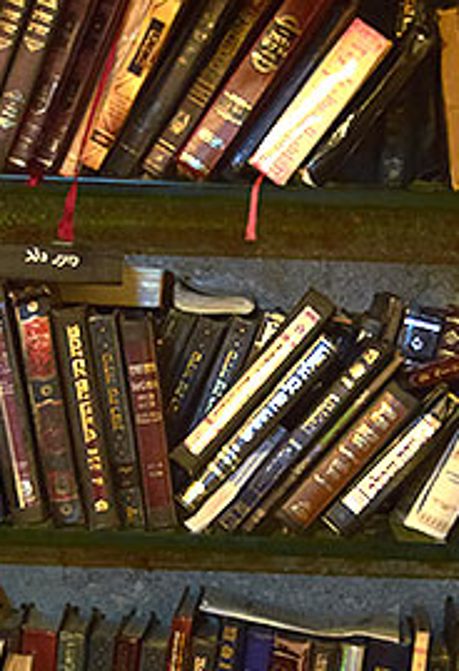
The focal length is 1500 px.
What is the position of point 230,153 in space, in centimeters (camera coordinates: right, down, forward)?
(0, -24, 198)

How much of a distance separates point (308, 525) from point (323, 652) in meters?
0.20

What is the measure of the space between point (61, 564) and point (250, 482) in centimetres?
44

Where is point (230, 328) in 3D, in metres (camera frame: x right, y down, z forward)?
(0.00, -0.01, 2.04)

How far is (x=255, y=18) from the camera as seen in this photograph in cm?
198

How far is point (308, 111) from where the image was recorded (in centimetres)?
197

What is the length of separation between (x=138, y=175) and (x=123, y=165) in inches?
0.9

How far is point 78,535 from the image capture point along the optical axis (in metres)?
1.97

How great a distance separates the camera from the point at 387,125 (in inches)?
79.9

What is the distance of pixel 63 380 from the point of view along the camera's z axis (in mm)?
1997

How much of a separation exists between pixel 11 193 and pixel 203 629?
0.69 m

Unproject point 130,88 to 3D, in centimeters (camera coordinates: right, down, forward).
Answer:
(-13, -32, 197)

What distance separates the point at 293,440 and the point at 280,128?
406 millimetres

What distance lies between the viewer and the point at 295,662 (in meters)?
2.07

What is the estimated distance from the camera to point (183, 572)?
90.2 inches

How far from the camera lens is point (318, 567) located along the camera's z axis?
89.8 inches

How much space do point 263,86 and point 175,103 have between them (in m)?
0.12

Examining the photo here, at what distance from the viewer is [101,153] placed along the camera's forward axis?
197 cm
